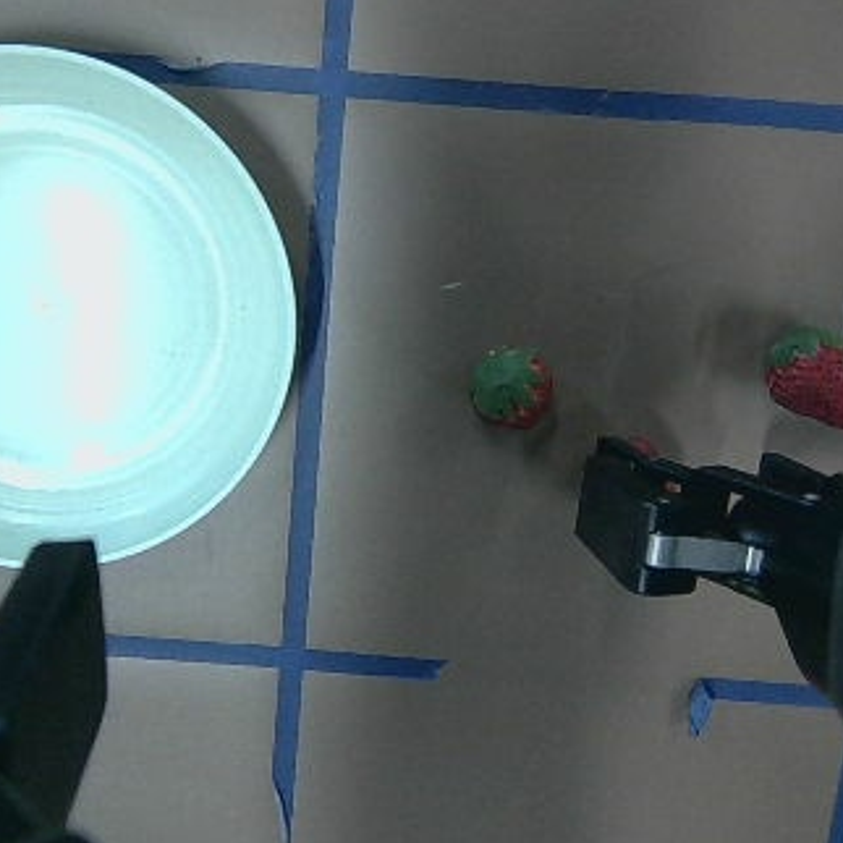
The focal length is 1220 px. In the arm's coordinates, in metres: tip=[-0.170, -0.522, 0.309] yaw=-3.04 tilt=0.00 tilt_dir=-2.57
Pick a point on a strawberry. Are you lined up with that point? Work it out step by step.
Strawberry: at (807, 373)
Spot straight below the gripper: (424, 215)
Error right in the picture ~ 0.137 m
Error up in the picture ~ -0.055 m
Picture right, in the arm's axes = (cos(yaw), sin(yaw)) = (cos(-3.04), sin(-3.04)) = (-0.995, -0.101)
Picture up, in the arm's axes = (-sin(yaw), cos(yaw)) = (0.101, -0.995)
Move = error right * picture right + error up * picture up = 0.137 * (-0.995, -0.101) + (-0.055) * (0.101, -0.995) = (-0.142, 0.041) m
Target = tip + move = (-0.170, -0.522) + (-0.142, 0.041) = (-0.312, -0.481) m
Length of the move = sqrt((-0.142)**2 + 0.041**2) = 0.148 m
Lined up (within 0.02 m)? 0.148 >= 0.02, so no
